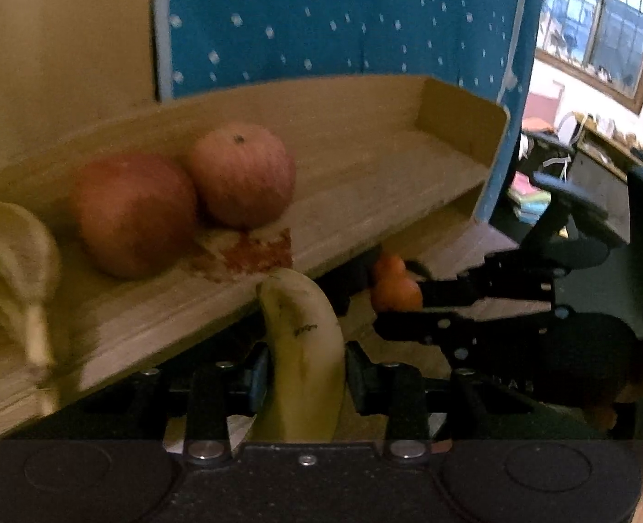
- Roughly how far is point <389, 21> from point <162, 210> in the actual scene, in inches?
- 10.9 in.
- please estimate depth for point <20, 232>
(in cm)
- 10.5 cm.
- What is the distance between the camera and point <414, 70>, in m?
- 0.330 m.
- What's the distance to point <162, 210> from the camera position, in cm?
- 14.7 cm.
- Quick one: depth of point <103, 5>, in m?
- 0.118 m.
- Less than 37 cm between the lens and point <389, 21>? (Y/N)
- Y.
